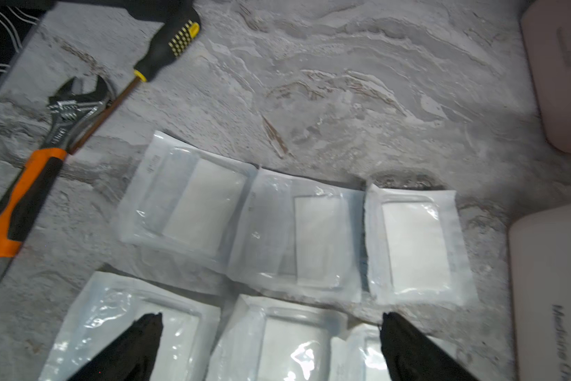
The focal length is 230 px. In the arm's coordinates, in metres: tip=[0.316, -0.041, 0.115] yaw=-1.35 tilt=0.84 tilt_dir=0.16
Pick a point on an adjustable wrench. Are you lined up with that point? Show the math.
Adjustable wrench: pixel (73, 109)
Where the gripper would land, going straight down: (264, 313)
Error right in the picture: about -0.188 m
Error up in the picture: about 0.169 m
Picture right, in the arm's axes = (cos(yaw), sin(yaw)) = (cos(-1.35), sin(-1.35)) = (0.219, -0.976)
Picture up, in the arm's axes = (-sin(yaw), cos(yaw)) = (0.976, 0.219)
Move = error right * picture right + error up * picture up = -0.188 * (0.219, -0.976) + 0.169 * (0.976, 0.219) = (0.124, 0.220) m
Goal = tip + move = (0.316, -0.041) + (0.124, 0.220) = (0.440, 0.179) m
Distance to move = sqrt(0.124^2 + 0.220^2) = 0.253 m
Lined up (within 0.02 m)? 0.253 >= 0.02, so no
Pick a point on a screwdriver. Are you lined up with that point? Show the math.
Screwdriver: pixel (168, 44)
Where the gripper would land, going straight down: (264, 313)
Error right in the picture: about -0.106 m
Error up in the picture: about 0.242 m
Picture right, in the arm's axes = (cos(yaw), sin(yaw)) = (cos(-1.35), sin(-1.35)) = (0.219, -0.976)
Picture up, in the arm's axes = (-sin(yaw), cos(yaw)) = (0.976, 0.219)
Move = error right * picture right + error up * picture up = -0.106 * (0.219, -0.976) + 0.242 * (0.976, 0.219) = (0.213, 0.156) m
Goal = tip + move = (0.316, -0.041) + (0.213, 0.156) = (0.529, 0.115) m
Distance to move = sqrt(0.213^2 + 0.156^2) = 0.264 m
Lined up (within 0.02 m)? 0.264 >= 0.02, so no
